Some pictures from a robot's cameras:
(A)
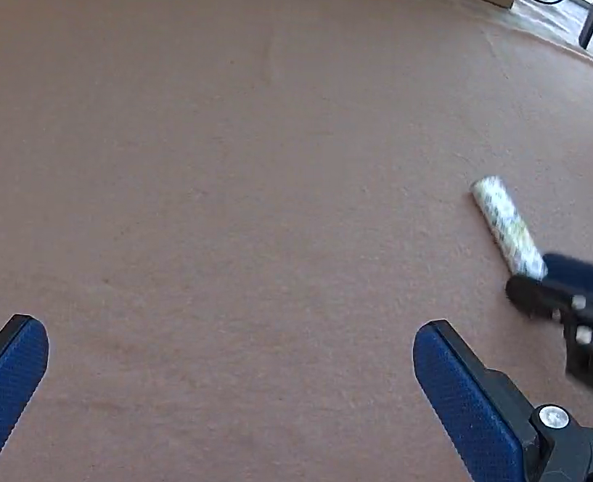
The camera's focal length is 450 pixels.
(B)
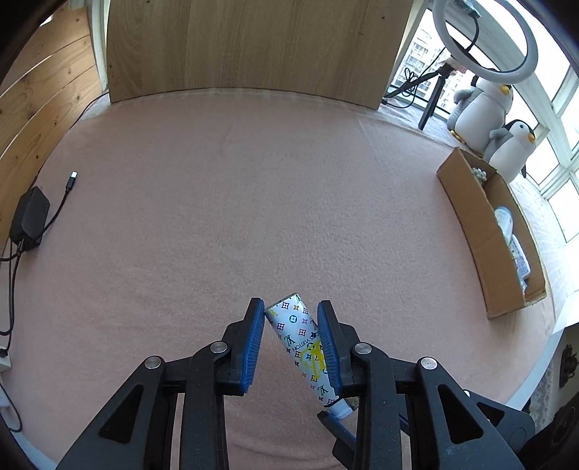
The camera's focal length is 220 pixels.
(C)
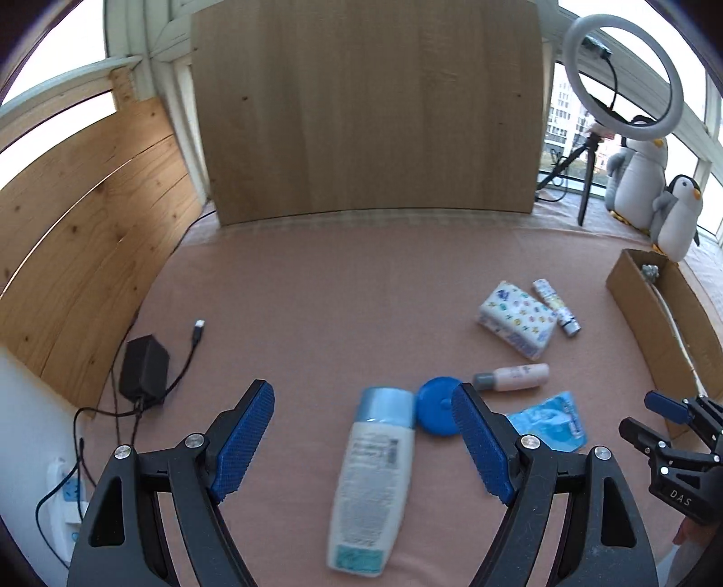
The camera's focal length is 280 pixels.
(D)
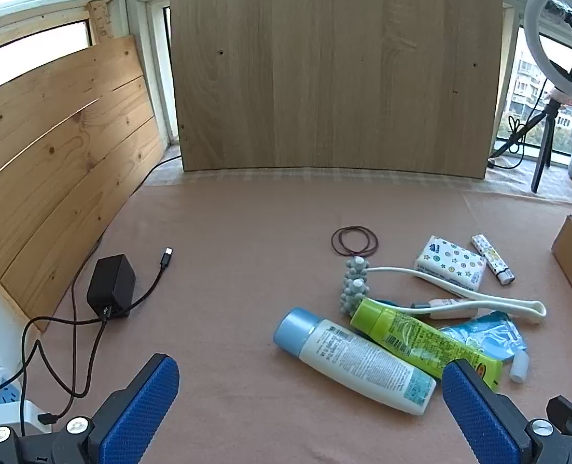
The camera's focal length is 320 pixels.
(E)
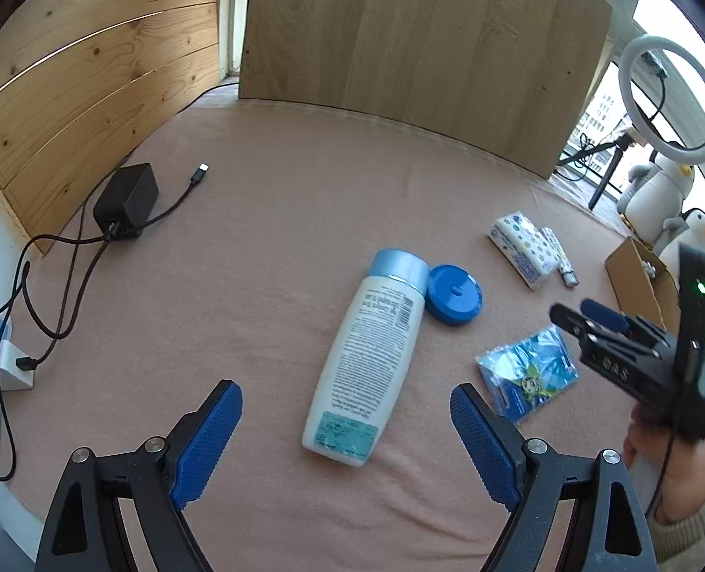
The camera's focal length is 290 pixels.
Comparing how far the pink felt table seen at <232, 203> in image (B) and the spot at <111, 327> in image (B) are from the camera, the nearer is the spot at <111, 327> in image (B).
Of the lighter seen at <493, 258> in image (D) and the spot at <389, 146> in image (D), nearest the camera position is the lighter seen at <493, 258> in image (D).
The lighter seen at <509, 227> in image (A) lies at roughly 0.226 m from the camera.
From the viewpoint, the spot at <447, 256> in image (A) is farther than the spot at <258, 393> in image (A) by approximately 0.054 m.
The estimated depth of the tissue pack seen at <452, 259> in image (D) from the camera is 0.313 m.
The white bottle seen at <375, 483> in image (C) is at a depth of 0.156 m.
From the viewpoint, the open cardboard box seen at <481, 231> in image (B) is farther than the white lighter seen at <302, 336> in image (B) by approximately 0.108 m.
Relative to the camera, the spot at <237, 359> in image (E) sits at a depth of 0.171 m.
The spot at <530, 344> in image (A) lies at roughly 0.207 m from the camera.
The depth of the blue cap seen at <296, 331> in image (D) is 0.262 m.
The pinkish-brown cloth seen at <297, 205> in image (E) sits 0.254 m from the camera.
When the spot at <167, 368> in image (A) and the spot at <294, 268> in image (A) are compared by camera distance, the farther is the spot at <294, 268> in image (A).
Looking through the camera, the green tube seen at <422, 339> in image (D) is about 0.250 m away.
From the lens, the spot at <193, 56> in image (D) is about 0.462 m away.
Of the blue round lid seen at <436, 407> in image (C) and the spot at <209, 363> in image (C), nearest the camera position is the blue round lid seen at <436, 407> in image (C).
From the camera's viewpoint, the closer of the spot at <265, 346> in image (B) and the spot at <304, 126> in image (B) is the spot at <265, 346> in image (B).
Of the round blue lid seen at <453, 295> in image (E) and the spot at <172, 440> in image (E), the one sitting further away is the round blue lid seen at <453, 295> in image (E).
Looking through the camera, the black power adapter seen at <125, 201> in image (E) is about 0.176 m away.
